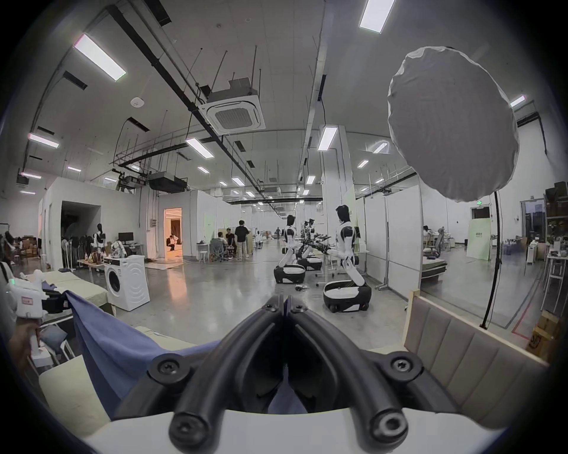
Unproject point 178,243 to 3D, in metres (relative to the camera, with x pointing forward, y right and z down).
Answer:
(7.060, -5.040, 0.802)

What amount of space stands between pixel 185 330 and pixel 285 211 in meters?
7.159

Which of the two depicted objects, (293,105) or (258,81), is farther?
(293,105)

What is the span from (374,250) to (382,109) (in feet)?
15.863

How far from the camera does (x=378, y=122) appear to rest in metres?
5.057

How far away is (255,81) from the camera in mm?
3549

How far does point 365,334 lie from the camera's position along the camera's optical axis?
1579 mm

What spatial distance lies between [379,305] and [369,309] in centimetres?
26.0

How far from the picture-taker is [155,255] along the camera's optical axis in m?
6.448

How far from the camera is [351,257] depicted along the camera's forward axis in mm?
2329

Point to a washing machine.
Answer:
[125, 280]

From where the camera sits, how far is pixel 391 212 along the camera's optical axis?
8.876 feet

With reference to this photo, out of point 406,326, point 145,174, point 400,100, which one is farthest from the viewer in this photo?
point 145,174

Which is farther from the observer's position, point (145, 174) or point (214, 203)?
point (214, 203)

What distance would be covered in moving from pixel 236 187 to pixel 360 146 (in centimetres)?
643.5

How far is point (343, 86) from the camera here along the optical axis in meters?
3.531

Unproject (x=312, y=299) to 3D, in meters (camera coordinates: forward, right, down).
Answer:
(2.801, 0.504, 1.288)

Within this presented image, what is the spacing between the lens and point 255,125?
2948mm
